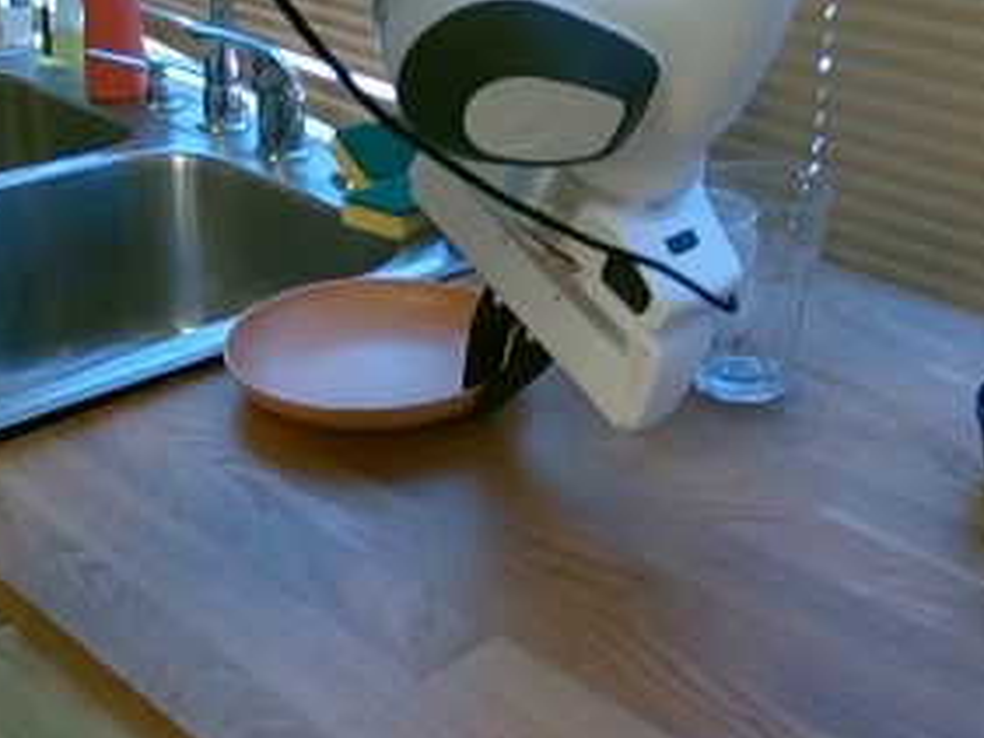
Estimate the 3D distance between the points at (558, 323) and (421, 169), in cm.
12.0
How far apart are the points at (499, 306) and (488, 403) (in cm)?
6.7
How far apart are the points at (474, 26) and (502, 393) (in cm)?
28.6
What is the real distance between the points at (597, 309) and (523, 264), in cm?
5.2
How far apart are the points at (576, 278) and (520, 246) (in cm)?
3.9
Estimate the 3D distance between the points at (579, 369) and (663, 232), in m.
0.096
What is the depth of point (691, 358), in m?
0.685
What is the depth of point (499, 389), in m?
0.794
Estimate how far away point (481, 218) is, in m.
0.736
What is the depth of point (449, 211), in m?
0.752
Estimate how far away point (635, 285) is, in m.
0.651
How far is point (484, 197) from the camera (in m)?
0.731
